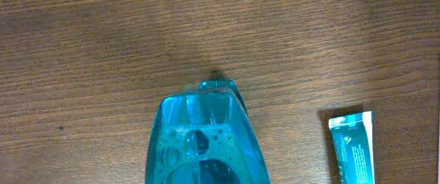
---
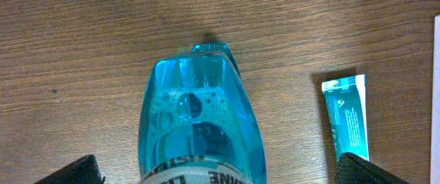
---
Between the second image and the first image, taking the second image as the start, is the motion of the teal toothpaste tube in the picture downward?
yes
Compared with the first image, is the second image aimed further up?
no
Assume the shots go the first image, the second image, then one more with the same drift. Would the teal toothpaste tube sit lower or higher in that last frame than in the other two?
higher
